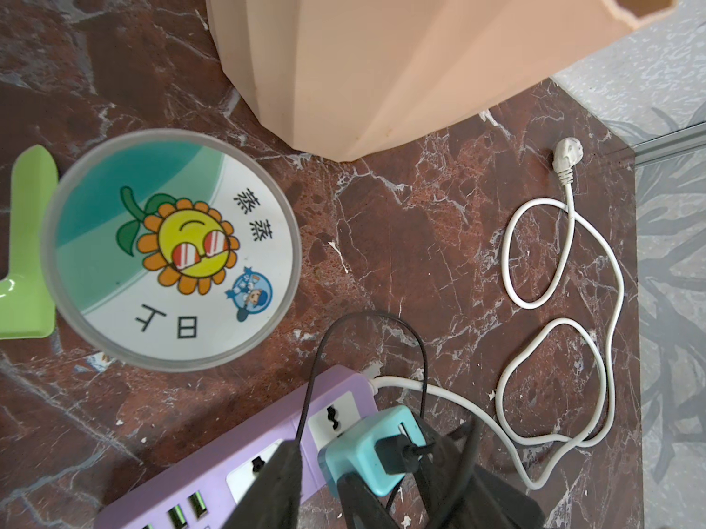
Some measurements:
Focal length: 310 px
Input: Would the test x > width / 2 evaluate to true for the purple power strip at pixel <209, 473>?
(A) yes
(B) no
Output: B
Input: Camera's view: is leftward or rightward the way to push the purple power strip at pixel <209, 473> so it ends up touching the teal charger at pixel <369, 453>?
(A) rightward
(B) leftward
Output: A
